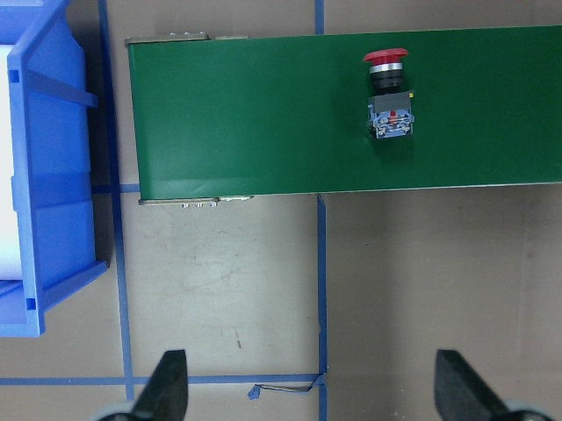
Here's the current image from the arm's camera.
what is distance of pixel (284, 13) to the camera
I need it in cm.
44.9cm
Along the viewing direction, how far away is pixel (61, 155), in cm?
40.2cm
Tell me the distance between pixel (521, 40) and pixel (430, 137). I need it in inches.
4.9in
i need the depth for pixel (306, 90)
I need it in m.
0.393m
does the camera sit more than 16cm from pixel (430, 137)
yes
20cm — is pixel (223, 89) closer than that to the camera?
no
